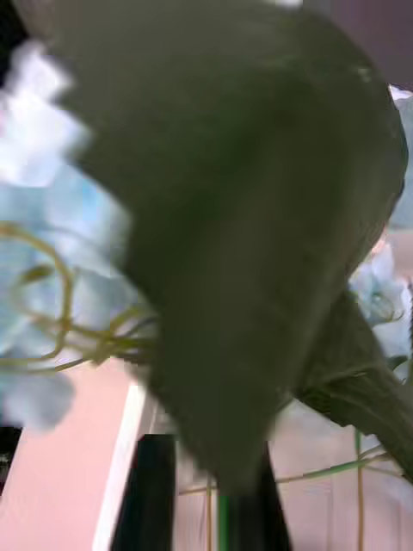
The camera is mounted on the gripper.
Operator: What's the camera's distance to pixel (21, 490)?
A: 64 centimeters
B: 35 centimeters
Robot: B
Operator: camera to pixel (292, 520) distance pls
A: 112 centimeters
B: 57 centimeters
C: 221 centimeters
D: 29 centimeters
Robot: D
Operator: Pixel (31, 441) from pixel (331, 452), distance?
A: 52 centimeters
B: 31 centimeters
C: 19 centimeters
D: 87 centimeters
Robot: B
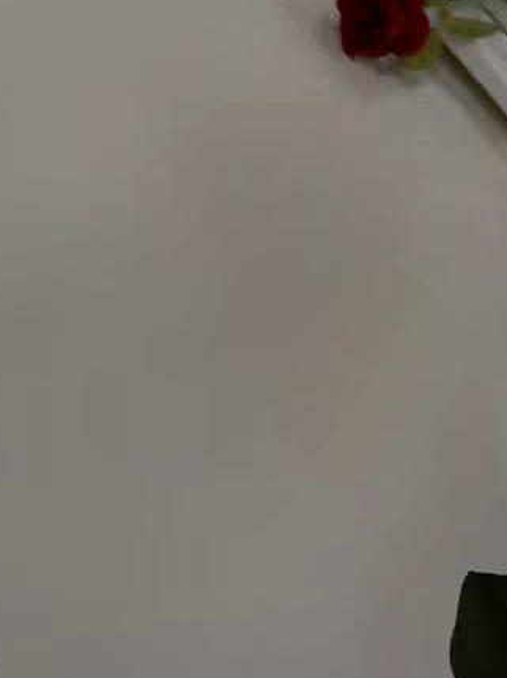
Operator: What's the camera's distance to pixel (299, 484)?
A: 18 centimeters
B: 38 centimeters
Robot: B
Operator: camera to pixel (118, 81) distance pls
A: 43 centimeters
B: 71 centimeters
Robot: A
Operator: Pixel (299, 484) from pixel (288, 139), distance?
A: 116 centimeters
B: 238 centimeters
C: 57 centimeters
D: 28 centimeters
Robot: D
